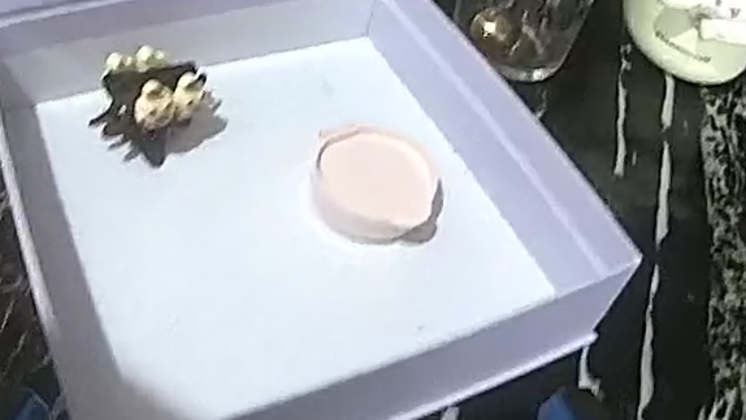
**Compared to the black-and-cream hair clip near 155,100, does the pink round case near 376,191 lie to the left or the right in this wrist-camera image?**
right

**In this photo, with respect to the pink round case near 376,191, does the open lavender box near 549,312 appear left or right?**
right

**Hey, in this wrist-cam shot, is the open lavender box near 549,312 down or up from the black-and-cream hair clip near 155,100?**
down

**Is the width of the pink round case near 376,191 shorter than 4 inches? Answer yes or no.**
yes

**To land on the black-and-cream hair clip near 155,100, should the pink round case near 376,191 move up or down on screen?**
up

